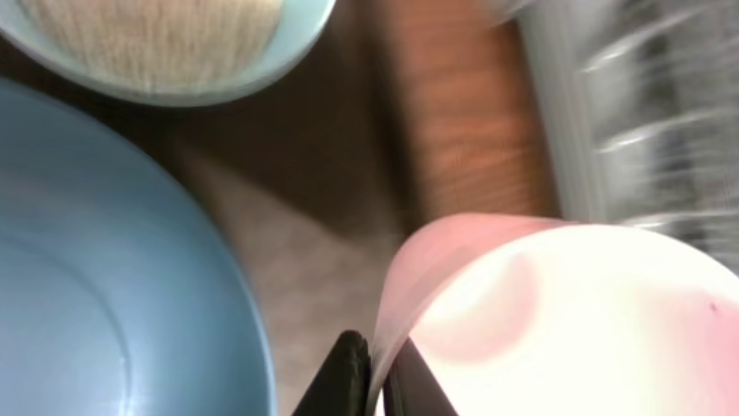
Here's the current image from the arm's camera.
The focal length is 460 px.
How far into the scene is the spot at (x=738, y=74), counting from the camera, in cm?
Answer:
The spot at (x=738, y=74) sits about 17 centimeters away.
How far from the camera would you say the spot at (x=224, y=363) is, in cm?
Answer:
I'd say 15 centimeters.
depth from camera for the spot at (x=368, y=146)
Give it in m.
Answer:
Around 0.21 meters.
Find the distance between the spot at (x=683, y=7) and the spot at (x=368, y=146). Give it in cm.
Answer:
Just about 14 centimeters.
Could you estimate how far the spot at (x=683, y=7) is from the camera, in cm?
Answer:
Close to 17 centimeters.
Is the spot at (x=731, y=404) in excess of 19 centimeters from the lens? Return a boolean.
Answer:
false
